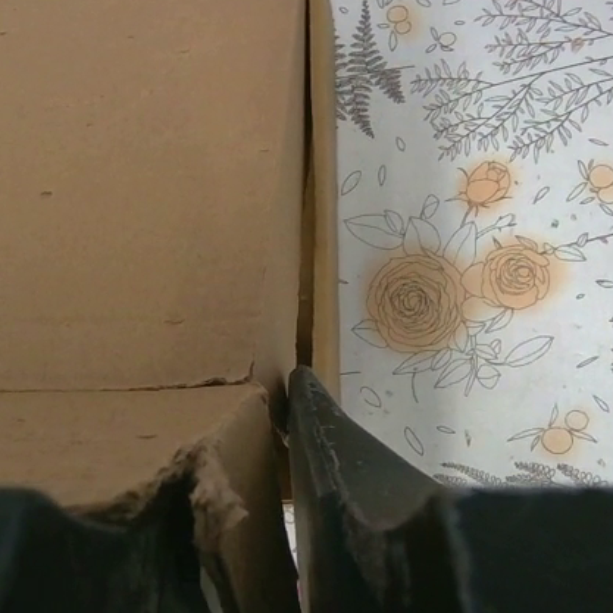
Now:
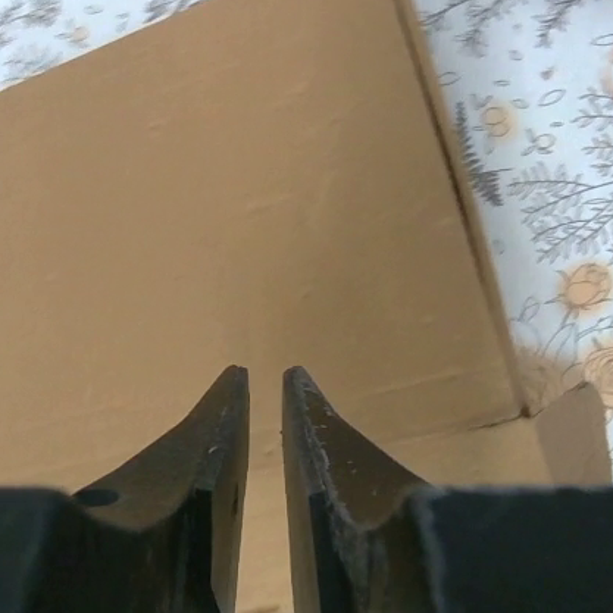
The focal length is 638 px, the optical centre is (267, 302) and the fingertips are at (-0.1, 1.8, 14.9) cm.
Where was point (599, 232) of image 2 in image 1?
[499, 130]
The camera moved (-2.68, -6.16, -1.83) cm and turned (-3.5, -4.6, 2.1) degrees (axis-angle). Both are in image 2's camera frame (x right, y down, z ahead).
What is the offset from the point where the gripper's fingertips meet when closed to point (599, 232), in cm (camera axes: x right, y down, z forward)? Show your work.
Match in image 1: (499, 130)
Lens distortion: small
With the camera's turn undone = (499, 130) rotated by (3.5, 4.6, -2.1) degrees = (556, 71)
Parallax in y = 71 − 232 = -161 px
Pixels from centre = 71 − 302 = -231 px
Depth = (focal length × move down − pixels from centre × move ahead) / parallax = (638 × (-6.16) − (-231) × (-1.83)) / (-161) = (-3930.08 − 422.73) / (-161) = -4352.81 / (-161) = 27.0 cm
Right of the camera = (x − centre x) × depth / focal length = (599 − 267) × 27.0 / 638 = 14.1 cm
Down from the camera = (y − centre y) × depth / focal length = (232 − 302) × 27.0 / 638 = -3.0 cm
From the fingertips = (right, down, depth) − fingertips = (14.1, -3.0, 27.0) − (-0.1, 1.8, 14.9) = (14.2, -4.8, 12.1) cm
Would the fingertips close on that exact spot? no
